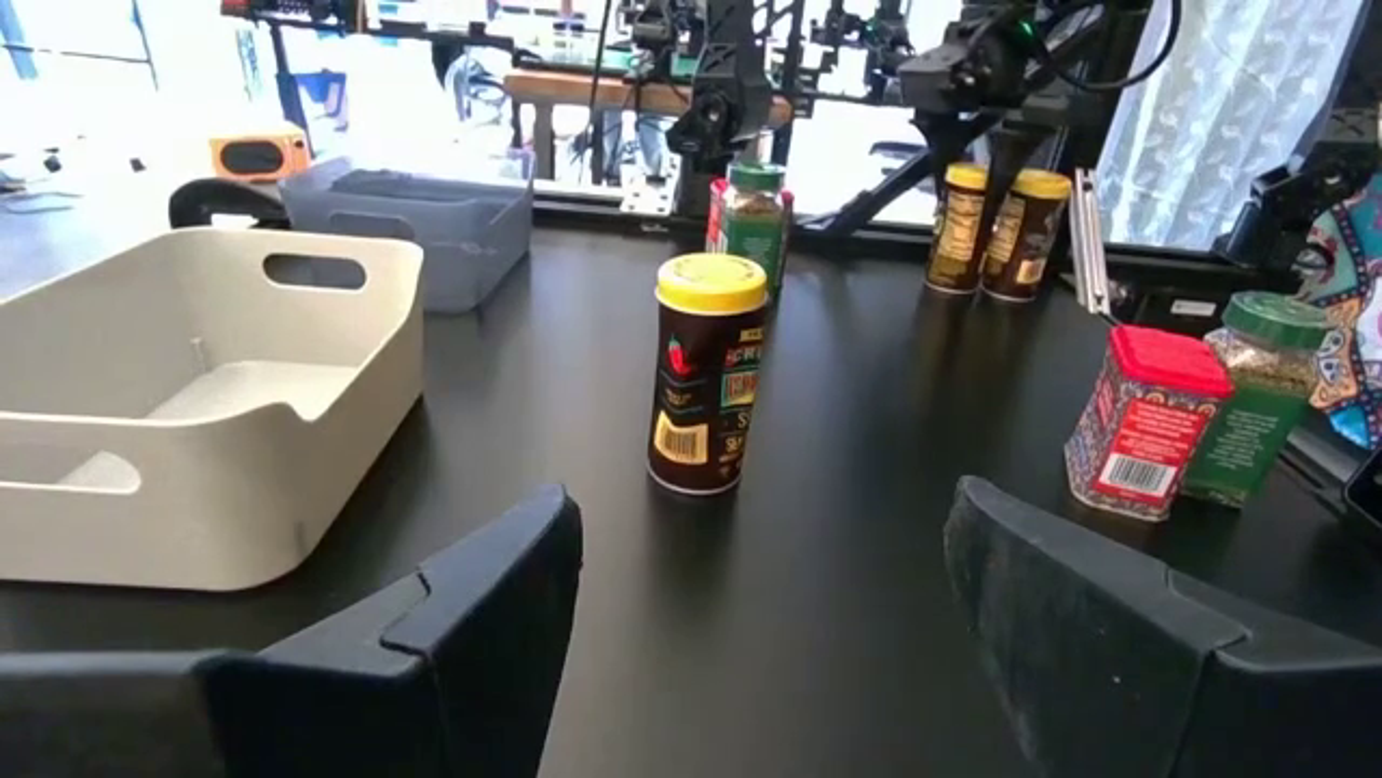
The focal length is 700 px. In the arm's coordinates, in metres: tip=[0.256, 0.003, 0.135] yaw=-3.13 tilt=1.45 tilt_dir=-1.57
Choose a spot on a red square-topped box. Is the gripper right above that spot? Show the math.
Red square-topped box: at (1162, 387)
Going straight down, the gripper lands: below the picture
Gap right in the picture: about 0.216 m
Gap up in the picture: about 0.211 m
Picture right, in the arm's axes = (cos(yaw), sin(yaw)) = (cos(-3.13), sin(-3.13)) = (-1.000, -0.012)
Picture up, in the arm's axes = (-sin(yaw), cos(yaw)) = (0.012, -1.000)
Move = gap right * picture right + gap up * picture up = 0.216 * (-1.000, -0.012) + 0.211 * (0.012, -1.000) = (-0.213, -0.214) m
Target = tip + move = (0.256, 0.003) + (-0.213, -0.214) = (0.043, -0.211) m
Length of the move = sqrt((-0.213)^2 + (-0.214)^2) = 0.302 m
Lined up (within 0.02 m)? 0.302 >= 0.02, so no
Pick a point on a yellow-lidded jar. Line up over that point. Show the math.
Yellow-lidded jar: at (713, 284)
Going straight down, the gripper lands: below the picture
Gap right in the picture: about -0.003 m
Gap up in the picture: about 0.213 m
Picture right, in the arm's axes = (cos(yaw), sin(yaw)) = (cos(-3.13), sin(-3.13)) = (-1.000, -0.012)
Picture up, in the arm's axes = (-sin(yaw), cos(yaw)) = (0.012, -1.000)
Move = gap right * picture right + gap up * picture up = -0.003 * (-1.000, -0.012) + 0.213 * (0.012, -1.000) = (0.006, -0.213) m
Target = tip + move = (0.256, 0.003) + (0.006, -0.213) = (0.262, -0.210) m
Length of the move = sqrt(0.006^2 + (-0.213)^2) = 0.213 m
Already lined up (within 0.02 m)? 0.213 >= 0.02, so no
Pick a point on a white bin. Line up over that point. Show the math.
White bin: at (212, 387)
Going straight down, the gripper lands: below the picture
Gap right in the picture: about -0.289 m
Gap up in the picture: about 0.276 m
Picture right, in the arm's axes = (cos(yaw), sin(yaw)) = (cos(-3.13), sin(-3.13)) = (-1.000, -0.012)
Picture up, in the arm's axes = (-sin(yaw), cos(yaw)) = (0.012, -1.000)
Move = gap right * picture right + gap up * picture up = -0.289 * (-1.000, -0.012) + 0.276 * (0.012, -1.000) = (0.292, -0.273) m
Target = tip + move = (0.256, 0.003) + (0.292, -0.273) = (0.548, -0.270) m
Length of the move = sqrt(0.292^2 + (-0.273)^2) = 0.400 m
Already lined up (within 0.02 m)? 0.400 >= 0.02, so no
